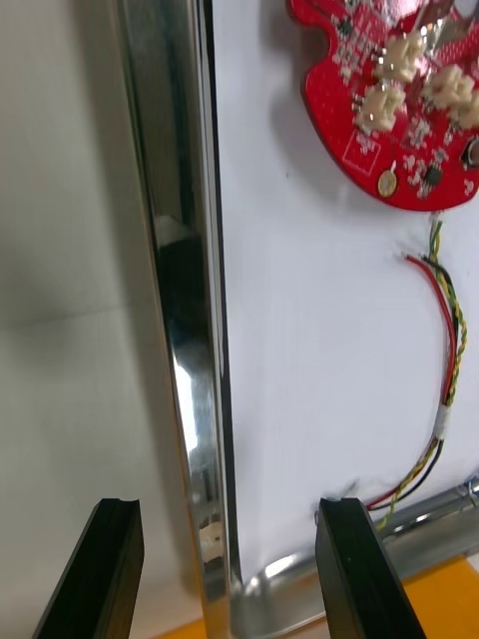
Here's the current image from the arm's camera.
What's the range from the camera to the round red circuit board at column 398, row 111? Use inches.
Approximately 3.6 inches.
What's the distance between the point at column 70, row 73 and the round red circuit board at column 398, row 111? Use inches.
Approximately 2.9 inches.
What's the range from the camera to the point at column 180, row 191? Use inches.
Approximately 3.9 inches.
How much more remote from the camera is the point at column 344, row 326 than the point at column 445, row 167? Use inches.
Approximately 1.9 inches.
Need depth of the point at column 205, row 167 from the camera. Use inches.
Approximately 3.9 inches.
